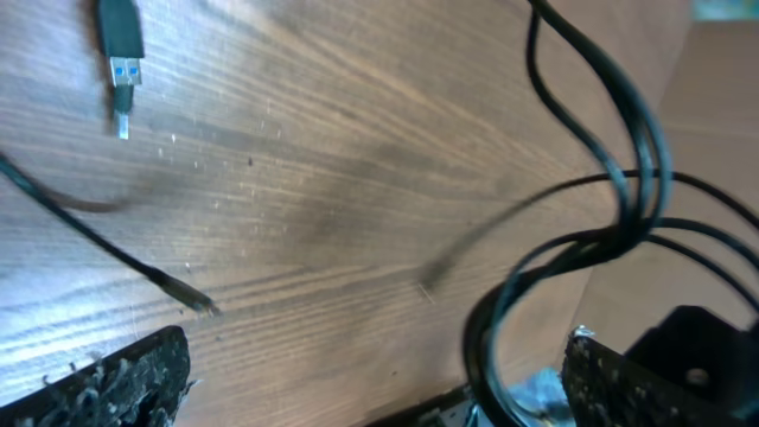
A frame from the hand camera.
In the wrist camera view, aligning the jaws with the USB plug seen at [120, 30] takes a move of 119 mm left and 71 mm up.
